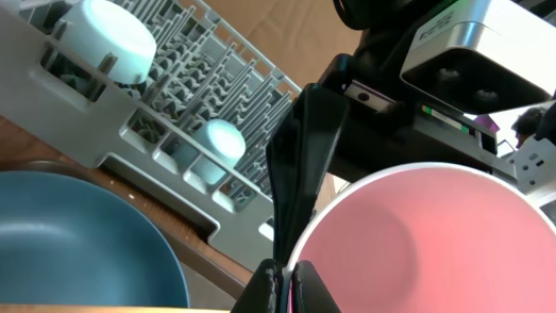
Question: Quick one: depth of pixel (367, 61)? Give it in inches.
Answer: I'd estimate 7.9 inches.

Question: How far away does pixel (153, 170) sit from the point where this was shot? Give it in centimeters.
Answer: It's about 37.4 centimeters away.

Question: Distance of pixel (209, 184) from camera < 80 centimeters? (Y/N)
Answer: Y

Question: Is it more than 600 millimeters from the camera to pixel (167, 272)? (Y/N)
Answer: N

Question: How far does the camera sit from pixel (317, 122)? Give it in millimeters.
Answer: It's about 148 millimeters away.

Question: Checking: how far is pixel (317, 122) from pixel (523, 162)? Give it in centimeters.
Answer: About 33.2 centimeters apart.

